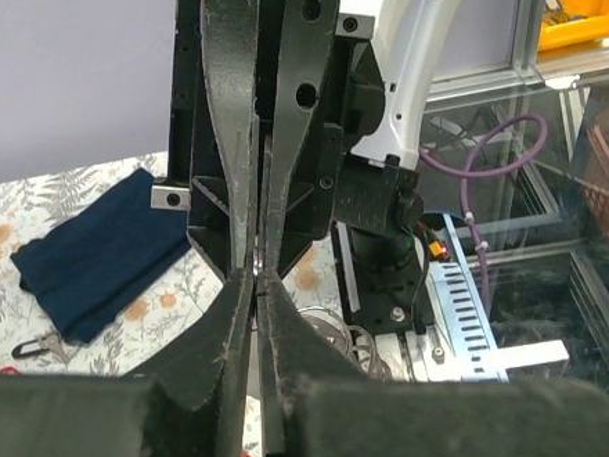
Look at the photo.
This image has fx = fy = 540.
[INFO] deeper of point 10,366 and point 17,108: point 17,108
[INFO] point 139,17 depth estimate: 70.1 cm
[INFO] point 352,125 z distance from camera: 34.1 cm
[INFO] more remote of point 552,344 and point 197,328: point 552,344
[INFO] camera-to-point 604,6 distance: 78.6 cm
